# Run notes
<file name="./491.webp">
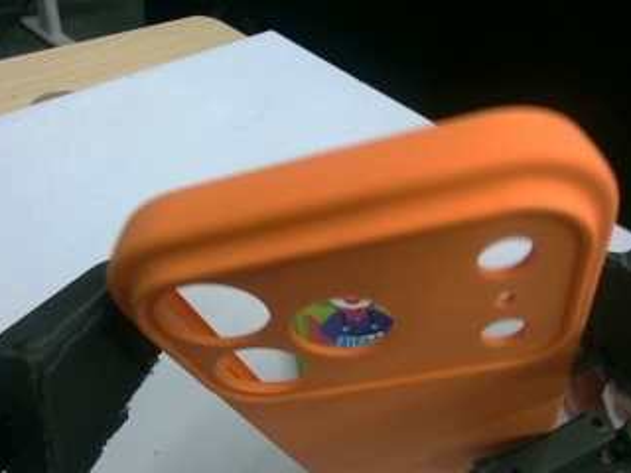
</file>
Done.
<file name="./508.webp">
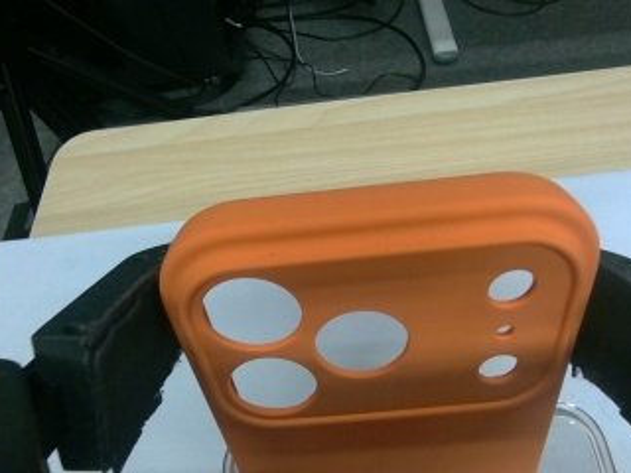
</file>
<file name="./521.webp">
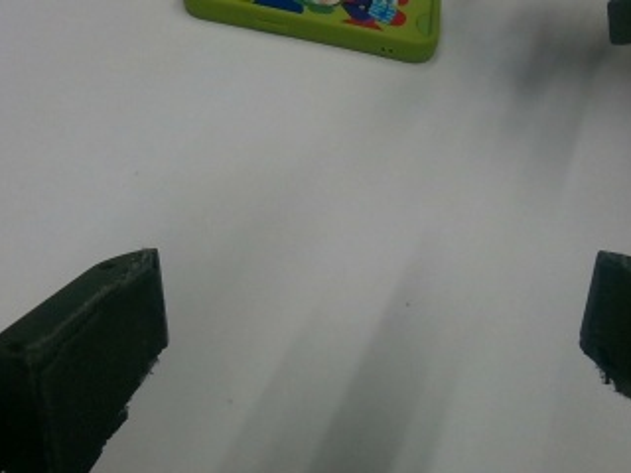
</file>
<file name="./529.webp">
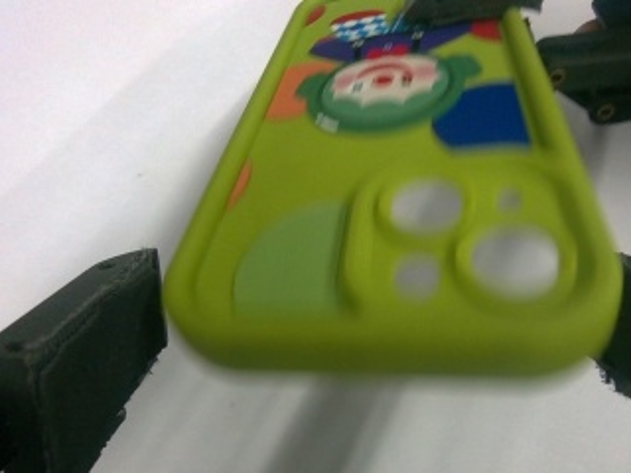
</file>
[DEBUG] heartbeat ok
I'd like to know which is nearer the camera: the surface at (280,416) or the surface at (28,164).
the surface at (280,416)

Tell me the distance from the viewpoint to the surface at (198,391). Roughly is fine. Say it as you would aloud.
one hundred forty-nine millimetres

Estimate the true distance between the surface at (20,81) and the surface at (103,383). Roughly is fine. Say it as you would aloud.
one hundred ninety millimetres

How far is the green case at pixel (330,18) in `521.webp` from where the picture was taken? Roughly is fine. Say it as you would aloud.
two hundred forty-two millimetres

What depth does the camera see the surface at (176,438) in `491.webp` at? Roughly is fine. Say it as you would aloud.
one hundred ninety-one millimetres

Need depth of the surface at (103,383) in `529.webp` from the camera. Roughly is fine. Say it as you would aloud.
sixty-nine millimetres

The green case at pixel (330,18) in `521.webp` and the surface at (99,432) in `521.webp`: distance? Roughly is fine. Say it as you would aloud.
two hundred thirty-eight millimetres

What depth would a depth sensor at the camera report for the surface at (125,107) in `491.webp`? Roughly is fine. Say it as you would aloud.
three hundred thirty-five millimetres

